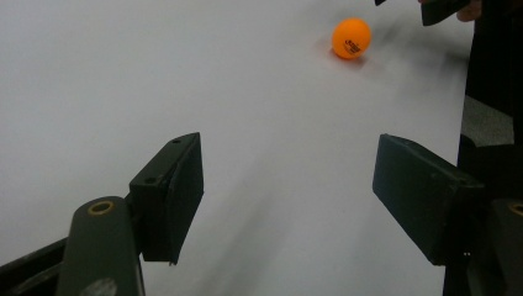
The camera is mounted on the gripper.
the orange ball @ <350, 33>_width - 3.9 centimeters
